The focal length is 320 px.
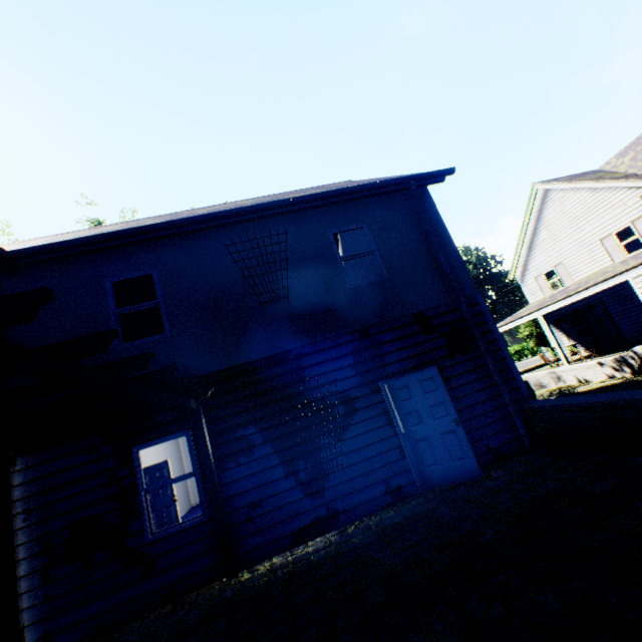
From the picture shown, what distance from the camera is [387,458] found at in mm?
6418

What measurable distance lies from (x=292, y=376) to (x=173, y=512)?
6443 millimetres

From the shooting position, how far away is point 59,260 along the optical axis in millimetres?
6797

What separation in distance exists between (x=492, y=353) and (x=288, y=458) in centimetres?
511

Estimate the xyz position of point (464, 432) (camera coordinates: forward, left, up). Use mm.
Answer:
(6777, -3039, -2361)

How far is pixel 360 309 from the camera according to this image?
7340 mm

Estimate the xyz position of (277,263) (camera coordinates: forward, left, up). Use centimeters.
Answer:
(743, 101, 133)

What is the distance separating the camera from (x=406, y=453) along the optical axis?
648 centimetres

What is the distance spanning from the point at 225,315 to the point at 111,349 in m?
2.27

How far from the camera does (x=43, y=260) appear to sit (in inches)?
262

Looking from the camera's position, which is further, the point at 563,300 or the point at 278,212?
the point at 563,300

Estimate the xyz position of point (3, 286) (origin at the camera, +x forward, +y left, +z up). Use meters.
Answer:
(6.49, 6.42, 0.70)

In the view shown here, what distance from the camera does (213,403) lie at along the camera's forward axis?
6.32 metres

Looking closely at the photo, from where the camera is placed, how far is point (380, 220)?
321 inches

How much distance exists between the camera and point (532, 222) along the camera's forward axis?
2227 cm

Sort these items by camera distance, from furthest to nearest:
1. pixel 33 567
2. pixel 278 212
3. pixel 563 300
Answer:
pixel 563 300
pixel 278 212
pixel 33 567

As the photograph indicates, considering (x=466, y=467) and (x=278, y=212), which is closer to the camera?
(x=466, y=467)

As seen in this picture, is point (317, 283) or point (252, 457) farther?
point (317, 283)

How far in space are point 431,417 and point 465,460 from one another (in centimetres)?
96

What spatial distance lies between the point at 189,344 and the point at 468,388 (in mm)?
6086

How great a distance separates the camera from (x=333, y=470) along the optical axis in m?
6.20

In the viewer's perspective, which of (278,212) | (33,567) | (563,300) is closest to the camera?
(33,567)

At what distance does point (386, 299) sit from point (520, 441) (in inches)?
164
